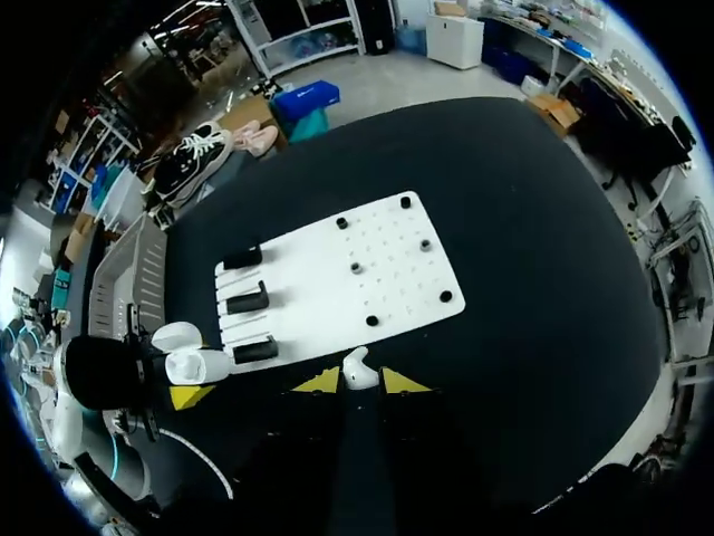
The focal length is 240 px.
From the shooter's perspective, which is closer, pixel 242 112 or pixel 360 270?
pixel 360 270

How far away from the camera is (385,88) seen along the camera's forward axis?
4.944 feet

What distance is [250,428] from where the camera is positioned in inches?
9.29

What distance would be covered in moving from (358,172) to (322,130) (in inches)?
40.78

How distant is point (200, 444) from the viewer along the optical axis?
0.236 meters

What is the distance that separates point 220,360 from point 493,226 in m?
0.312

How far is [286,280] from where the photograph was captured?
27.2cm

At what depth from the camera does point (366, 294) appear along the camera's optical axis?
0.252 m

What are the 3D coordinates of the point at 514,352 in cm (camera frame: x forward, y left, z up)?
(21.4, -17.0, -8.0)

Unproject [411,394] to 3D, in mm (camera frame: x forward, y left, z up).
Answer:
(101, -23, -54)

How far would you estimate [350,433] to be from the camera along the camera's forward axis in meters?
0.221

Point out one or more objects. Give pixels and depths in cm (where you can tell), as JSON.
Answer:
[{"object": "white board", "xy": [391, 280], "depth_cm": 25.1}, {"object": "white earbud", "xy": [357, 370]}, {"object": "open case", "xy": [192, 364], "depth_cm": 11.5}]

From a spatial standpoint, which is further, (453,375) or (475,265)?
(475,265)

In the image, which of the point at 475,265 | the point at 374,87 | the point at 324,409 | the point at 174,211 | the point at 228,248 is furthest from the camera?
the point at 374,87

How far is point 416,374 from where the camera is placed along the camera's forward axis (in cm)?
22.8

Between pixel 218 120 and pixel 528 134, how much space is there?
144.8cm

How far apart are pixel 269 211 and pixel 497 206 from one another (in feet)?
1.041

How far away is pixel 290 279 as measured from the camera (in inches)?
10.68
